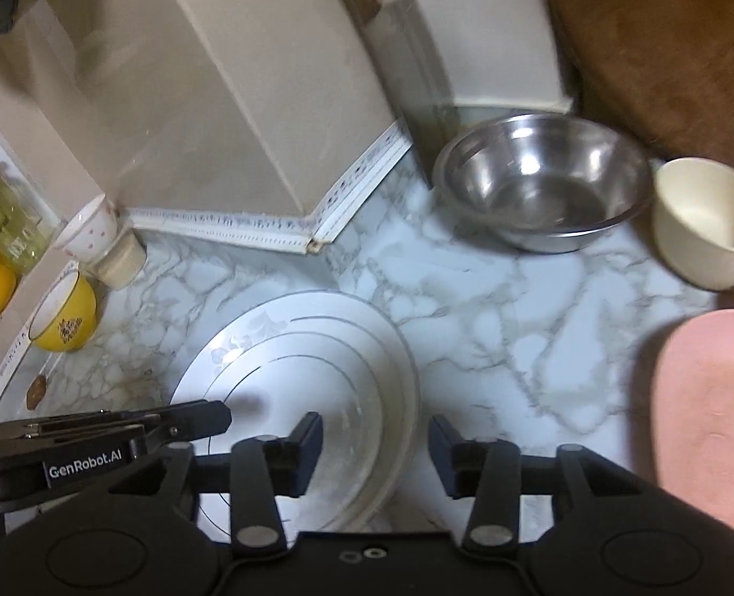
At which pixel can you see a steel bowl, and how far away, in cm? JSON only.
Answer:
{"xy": [539, 180], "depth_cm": 33.8}

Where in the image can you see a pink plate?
(731, 404)

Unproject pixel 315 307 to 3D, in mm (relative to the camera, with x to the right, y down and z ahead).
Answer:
(-39, 7, 296)

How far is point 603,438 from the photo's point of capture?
0.621 ft

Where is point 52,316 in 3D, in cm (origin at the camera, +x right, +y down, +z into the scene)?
(-48.5, 1.5, 46.0)

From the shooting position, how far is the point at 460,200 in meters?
0.299

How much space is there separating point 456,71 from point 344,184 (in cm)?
19.2

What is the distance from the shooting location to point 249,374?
0.294 meters

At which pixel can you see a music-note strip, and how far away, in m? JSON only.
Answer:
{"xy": [278, 233], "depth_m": 0.332}

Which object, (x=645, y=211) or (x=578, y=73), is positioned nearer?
(x=645, y=211)

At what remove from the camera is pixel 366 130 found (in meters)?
0.333

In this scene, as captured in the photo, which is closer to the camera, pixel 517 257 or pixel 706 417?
pixel 706 417

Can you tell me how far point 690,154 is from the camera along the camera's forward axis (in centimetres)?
27.7

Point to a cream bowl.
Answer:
(715,223)

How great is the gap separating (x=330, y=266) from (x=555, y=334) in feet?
0.589

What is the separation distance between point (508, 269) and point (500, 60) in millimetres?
225

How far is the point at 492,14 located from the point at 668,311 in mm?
307

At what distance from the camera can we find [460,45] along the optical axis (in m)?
0.339

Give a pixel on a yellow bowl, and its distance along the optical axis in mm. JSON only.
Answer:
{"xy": [66, 313], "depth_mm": 416}

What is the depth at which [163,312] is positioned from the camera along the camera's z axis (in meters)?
0.432

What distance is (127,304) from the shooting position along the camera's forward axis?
0.486 metres

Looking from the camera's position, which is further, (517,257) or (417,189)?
(417,189)
